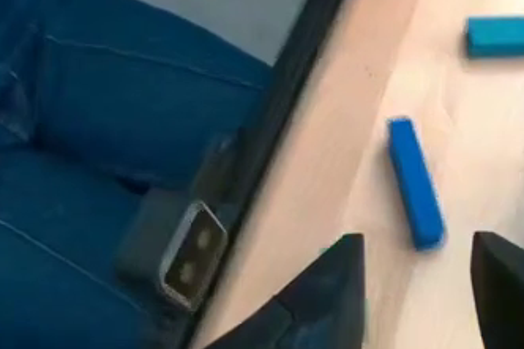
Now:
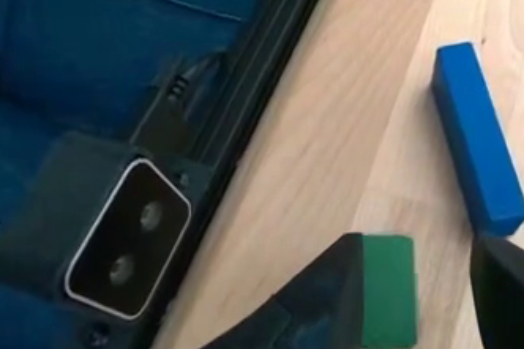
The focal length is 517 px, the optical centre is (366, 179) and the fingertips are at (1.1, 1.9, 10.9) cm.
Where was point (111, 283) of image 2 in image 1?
[181, 282]
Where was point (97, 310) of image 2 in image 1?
[174, 298]
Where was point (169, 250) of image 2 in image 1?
[212, 262]
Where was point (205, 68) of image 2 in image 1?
[233, 140]
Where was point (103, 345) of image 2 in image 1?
[170, 325]
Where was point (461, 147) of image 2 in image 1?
[404, 188]
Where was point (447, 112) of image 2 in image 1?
[395, 164]
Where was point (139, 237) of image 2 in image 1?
[197, 253]
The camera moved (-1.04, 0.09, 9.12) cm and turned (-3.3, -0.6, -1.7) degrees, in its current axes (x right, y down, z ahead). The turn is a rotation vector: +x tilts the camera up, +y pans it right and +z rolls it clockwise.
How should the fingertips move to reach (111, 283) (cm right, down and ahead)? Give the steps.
In image 1: (181, 282)
Lens distortion: small
With the camera's turn undone = (181, 282) rotated by (3.3, 0.6, 1.7) degrees = (186, 246)
Disparity in x = 186 - 111 = 75 px
Pixels from centre = 186 - 366 = -180 px
Depth = (focal length * move right - pixels from centre * move ahead) / disparity = (517 * (-1.04) - (-180) * 9.12) / 75 = (-537.68 - (-1641.6)) / 75 = 1103.92 / 75 = 14.7 cm
Right of the camera = (x - centre x) * depth / focal length = (111 - 366) * 14.7 / 517 = -7.3 cm
Down from the camera = (y - centre y) * depth / focal length = (283 - 179) * 14.7 / 517 = 3.0 cm
From the fingertips = (right, down, depth) - fingertips = (-7.3, 3.0, 14.7) - (1.1, 1.9, 10.9) = (-8.4, 1.1, 3.8) cm
Between the fingers? no
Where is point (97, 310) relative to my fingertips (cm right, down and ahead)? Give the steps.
In image 1: (174, 298)
Lens distortion: small
With the camera's turn undone = (174, 298) rotated by (3.3, 0.6, 1.7) degrees = (179, 261)
Disparity in x = 179 - 97 = 82 px
Pixels from centre = 179 - 366 = -187 px
Depth = (focal length * move right - pixels from centre * move ahead) / disparity = (517 * (-1.04) - (-187) * 9.12) / 82 = (-537.68 - (-1705.44)) / 82 = 1167.76 / 82 = 14.2 cm
Right of the camera = (x - centre x) * depth / focal length = (97 - 366) * 14.2 / 517 = -7.4 cm
Down from the camera = (y - centre y) * depth / focal length = (310 - 179) * 14.2 / 517 = 3.6 cm
From the fingertips = (right, down, depth) - fingertips = (-7.4, 3.6, 14.2) - (1.1, 1.9, 10.9) = (-8.5, 1.7, 3.3) cm
Between the fingers? no
